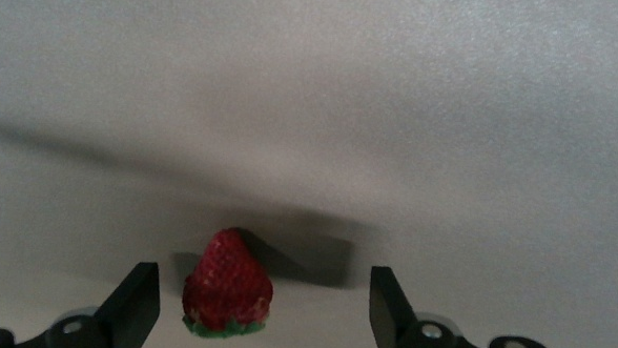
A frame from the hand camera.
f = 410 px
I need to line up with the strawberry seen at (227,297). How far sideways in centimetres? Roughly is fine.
Left 1 cm.
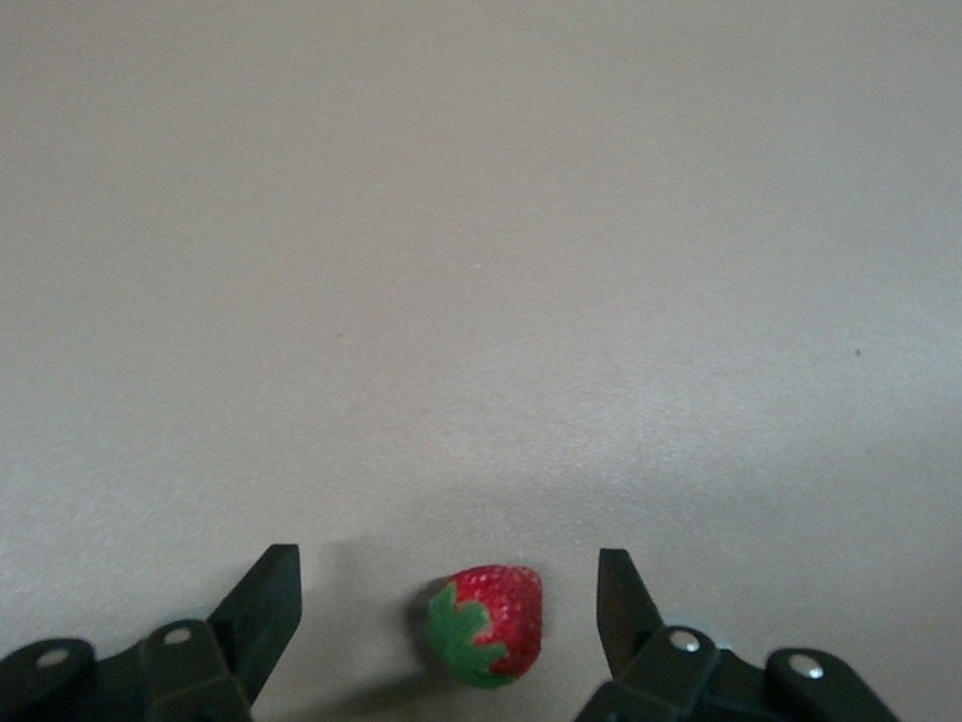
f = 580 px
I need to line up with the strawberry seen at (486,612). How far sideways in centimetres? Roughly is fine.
Right 1 cm.
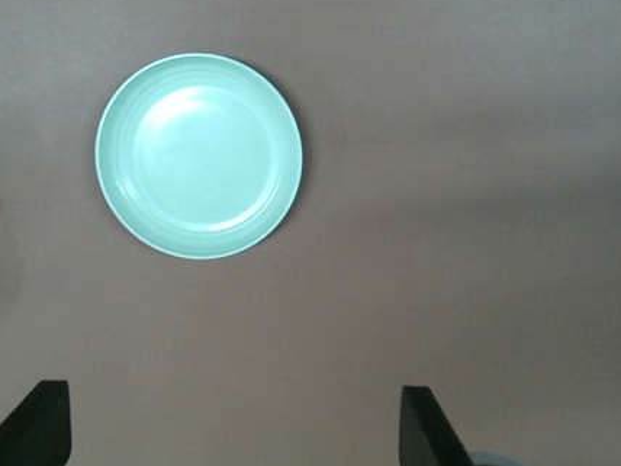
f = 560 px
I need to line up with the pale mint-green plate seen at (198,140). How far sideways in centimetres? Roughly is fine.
Left 6 cm.
